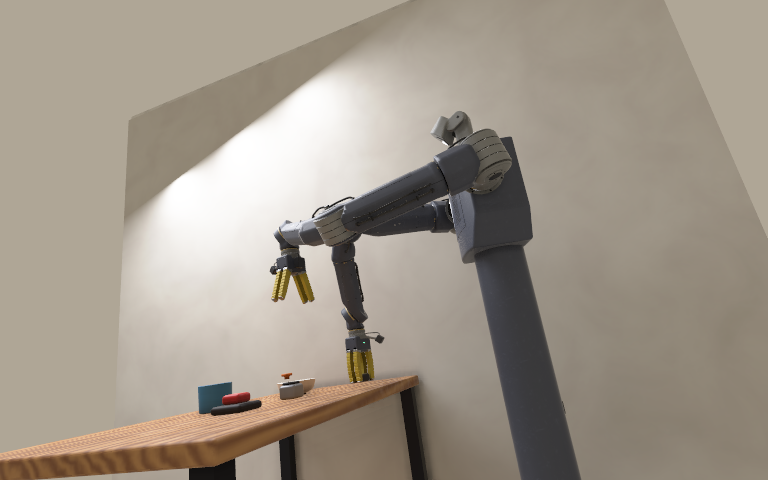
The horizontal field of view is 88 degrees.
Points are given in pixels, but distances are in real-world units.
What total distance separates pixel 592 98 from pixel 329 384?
5.591ft

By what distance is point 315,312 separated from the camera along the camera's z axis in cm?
193.7

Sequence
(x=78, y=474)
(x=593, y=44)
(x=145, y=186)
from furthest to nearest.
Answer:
1. (x=145, y=186)
2. (x=593, y=44)
3. (x=78, y=474)

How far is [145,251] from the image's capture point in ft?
7.925

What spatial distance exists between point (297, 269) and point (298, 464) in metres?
1.007

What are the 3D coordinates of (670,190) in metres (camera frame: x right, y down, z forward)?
(1.097, -0.189, 1.538)

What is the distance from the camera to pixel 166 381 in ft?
7.042

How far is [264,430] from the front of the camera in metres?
0.729

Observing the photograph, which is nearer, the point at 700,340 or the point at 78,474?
the point at 78,474

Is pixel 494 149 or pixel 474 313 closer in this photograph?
pixel 494 149

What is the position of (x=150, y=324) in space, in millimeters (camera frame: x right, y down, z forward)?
(-1321, 478, 2274)

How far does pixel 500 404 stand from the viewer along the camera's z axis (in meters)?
1.572

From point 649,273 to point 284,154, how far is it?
5.912 feet

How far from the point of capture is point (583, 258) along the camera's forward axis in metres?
1.588

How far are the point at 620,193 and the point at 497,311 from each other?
86.3 centimetres

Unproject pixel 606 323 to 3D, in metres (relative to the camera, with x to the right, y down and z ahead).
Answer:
(0.837, 0.314, 1.511)

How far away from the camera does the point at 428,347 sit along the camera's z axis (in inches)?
67.57

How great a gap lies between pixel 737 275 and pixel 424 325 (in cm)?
114.2

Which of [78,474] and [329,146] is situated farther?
[329,146]

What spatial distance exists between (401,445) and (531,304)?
0.926 m

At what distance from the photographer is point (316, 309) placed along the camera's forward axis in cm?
193.8

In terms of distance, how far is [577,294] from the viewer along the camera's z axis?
156.7 centimetres

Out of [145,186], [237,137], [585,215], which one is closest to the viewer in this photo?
[585,215]
